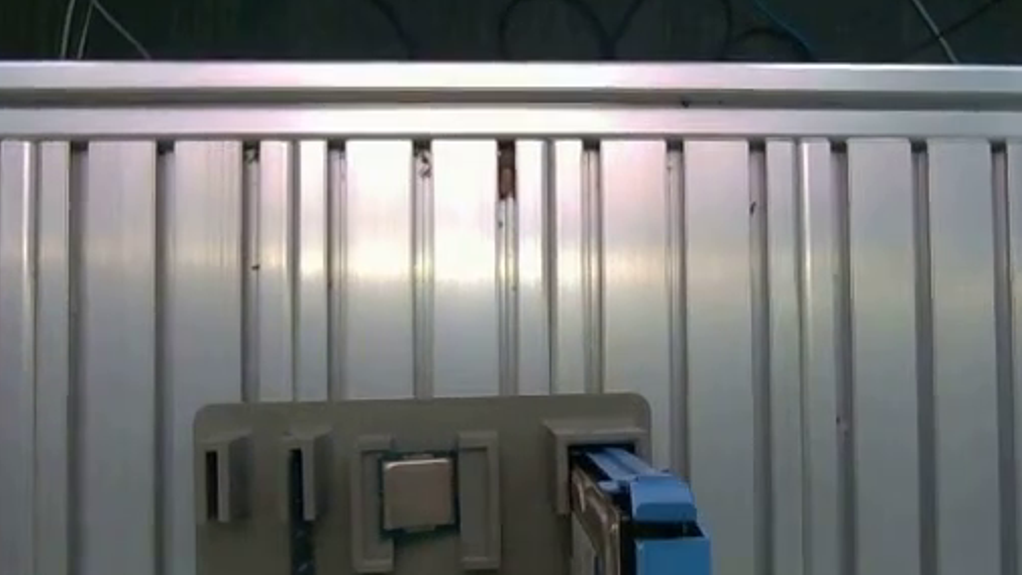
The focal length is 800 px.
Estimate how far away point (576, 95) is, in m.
0.382
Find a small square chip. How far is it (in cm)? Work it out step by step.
Pixel: (417, 493)
Edges: (416, 457), (420, 532)
Apparent size = sqrt((420 - 416)^2 + (532 - 457)^2) = 75 px
Physical size ≈ 3.3 cm
Distance from the camera = focal length * physical size / apparent size = 800 * 3.3 / 75 = 35.2 cm
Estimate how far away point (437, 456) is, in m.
0.358
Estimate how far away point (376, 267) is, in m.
0.374
